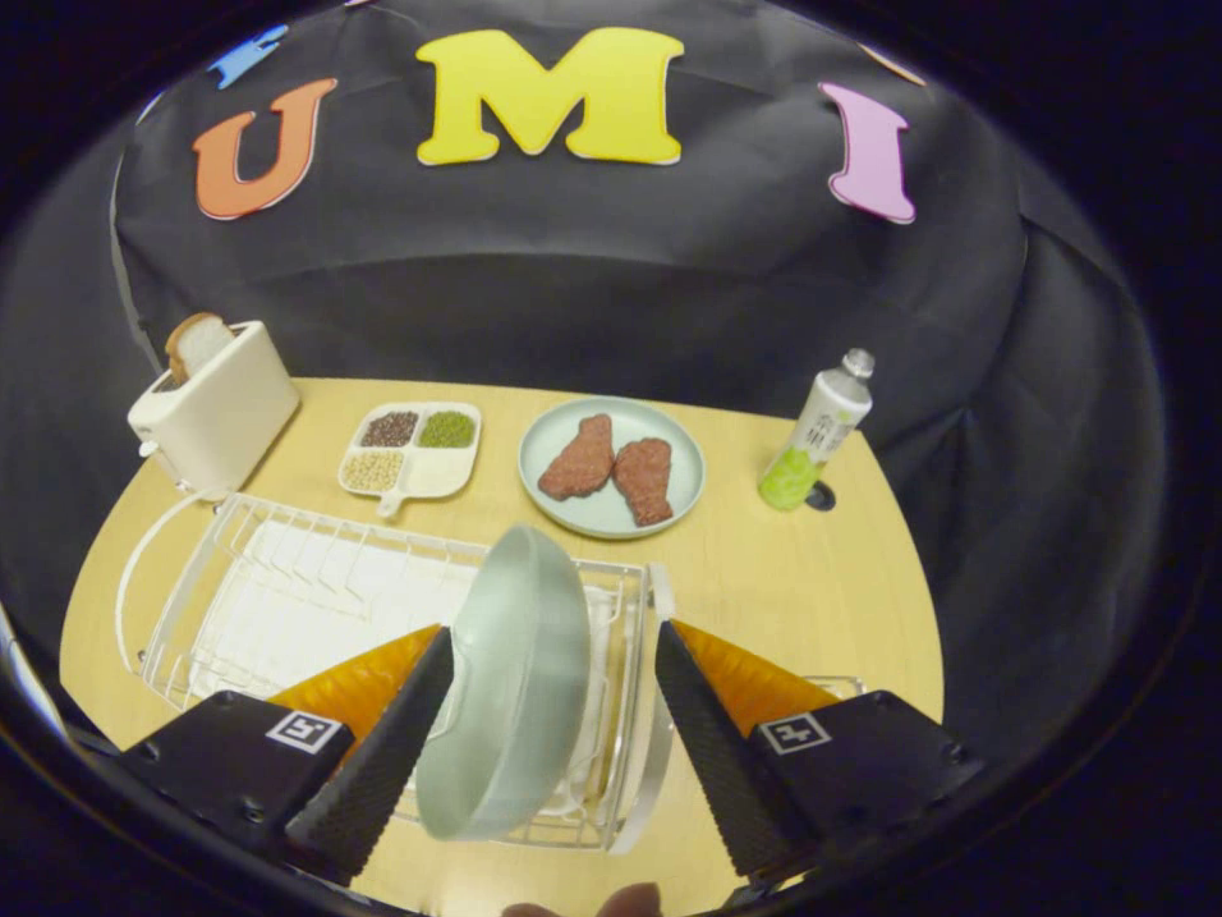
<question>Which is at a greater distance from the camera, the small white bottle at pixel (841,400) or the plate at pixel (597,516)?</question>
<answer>It would be the plate.</answer>
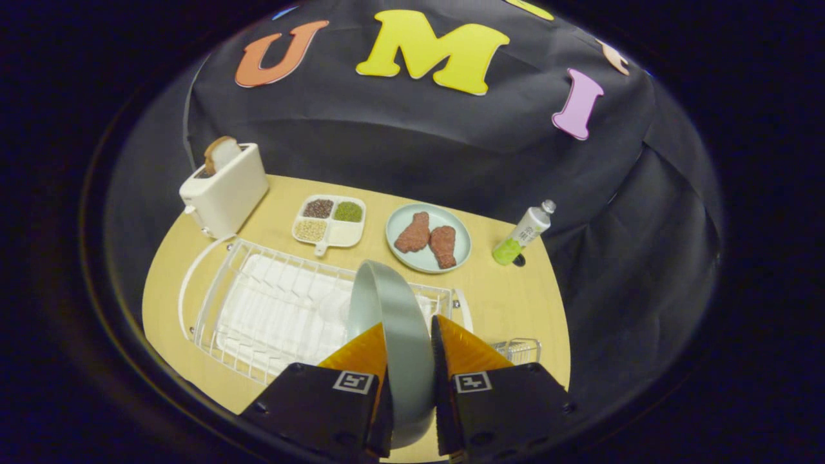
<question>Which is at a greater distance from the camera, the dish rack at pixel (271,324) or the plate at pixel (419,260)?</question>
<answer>It would be the plate.</answer>
